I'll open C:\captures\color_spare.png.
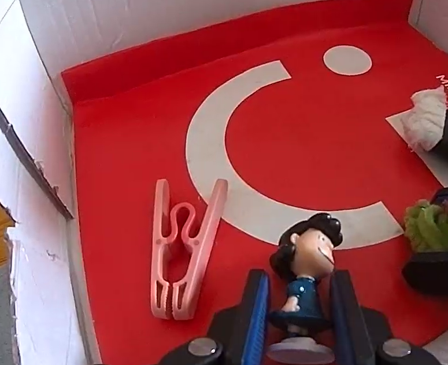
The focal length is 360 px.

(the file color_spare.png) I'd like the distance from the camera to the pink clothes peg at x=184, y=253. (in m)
0.14
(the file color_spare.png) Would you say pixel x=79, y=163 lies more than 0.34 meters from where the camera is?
no
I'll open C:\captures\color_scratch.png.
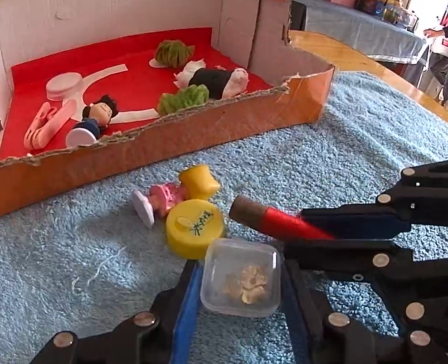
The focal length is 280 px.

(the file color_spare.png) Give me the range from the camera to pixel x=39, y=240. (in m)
0.13
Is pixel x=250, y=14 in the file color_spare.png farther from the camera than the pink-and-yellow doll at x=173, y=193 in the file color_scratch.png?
yes
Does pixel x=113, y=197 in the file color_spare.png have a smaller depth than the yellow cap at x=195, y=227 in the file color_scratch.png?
no
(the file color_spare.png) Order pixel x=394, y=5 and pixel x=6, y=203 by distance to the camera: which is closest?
pixel x=6, y=203
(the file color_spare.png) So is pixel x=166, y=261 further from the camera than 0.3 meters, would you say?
no
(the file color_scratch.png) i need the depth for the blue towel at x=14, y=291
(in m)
0.10
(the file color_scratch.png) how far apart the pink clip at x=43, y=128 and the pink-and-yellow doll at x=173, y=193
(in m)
0.11
